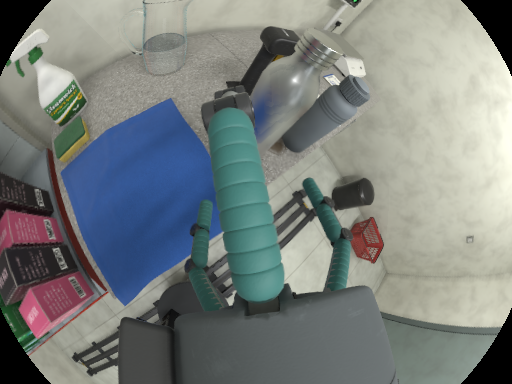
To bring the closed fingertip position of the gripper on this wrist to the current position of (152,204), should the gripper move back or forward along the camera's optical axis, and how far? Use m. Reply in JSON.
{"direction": "forward", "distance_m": 0.096}

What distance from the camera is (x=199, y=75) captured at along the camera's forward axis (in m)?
0.360

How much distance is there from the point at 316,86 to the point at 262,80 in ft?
0.192

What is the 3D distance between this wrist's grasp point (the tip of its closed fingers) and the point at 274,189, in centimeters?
118.9

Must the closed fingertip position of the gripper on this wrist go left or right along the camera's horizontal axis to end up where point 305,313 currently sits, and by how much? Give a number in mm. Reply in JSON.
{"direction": "right", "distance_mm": 18}

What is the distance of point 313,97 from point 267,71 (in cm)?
5.7

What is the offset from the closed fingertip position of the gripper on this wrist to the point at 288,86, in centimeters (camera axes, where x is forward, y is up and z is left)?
(-3.1, 7.9, -3.8)

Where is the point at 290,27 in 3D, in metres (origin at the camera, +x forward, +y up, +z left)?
(0.567, 0.851, -0.178)

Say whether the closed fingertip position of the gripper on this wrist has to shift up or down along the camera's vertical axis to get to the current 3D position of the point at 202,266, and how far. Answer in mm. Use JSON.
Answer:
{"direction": "down", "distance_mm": 93}

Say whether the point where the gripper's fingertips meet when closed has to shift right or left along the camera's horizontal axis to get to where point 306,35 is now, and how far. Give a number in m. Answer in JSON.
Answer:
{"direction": "right", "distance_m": 0.050}

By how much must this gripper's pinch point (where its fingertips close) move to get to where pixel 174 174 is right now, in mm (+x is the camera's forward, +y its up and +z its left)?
(121, 8, 149)

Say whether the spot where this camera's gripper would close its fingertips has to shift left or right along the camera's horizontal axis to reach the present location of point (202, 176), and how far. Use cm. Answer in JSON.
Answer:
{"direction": "left", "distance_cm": 9.7}

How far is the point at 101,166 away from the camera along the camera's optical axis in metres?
0.240

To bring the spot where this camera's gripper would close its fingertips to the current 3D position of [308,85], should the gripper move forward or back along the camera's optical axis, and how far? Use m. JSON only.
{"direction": "back", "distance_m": 0.033}

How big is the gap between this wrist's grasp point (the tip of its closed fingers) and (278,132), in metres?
0.078

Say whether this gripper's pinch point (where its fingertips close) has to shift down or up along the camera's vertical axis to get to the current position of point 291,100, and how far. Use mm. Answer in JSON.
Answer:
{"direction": "up", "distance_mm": 69}

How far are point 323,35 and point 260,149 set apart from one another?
0.627 ft

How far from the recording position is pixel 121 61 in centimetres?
28.4

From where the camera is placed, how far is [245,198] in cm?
4.3

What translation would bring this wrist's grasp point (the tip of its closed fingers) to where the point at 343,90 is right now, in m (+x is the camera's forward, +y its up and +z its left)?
(0.038, 0.137, -0.146)
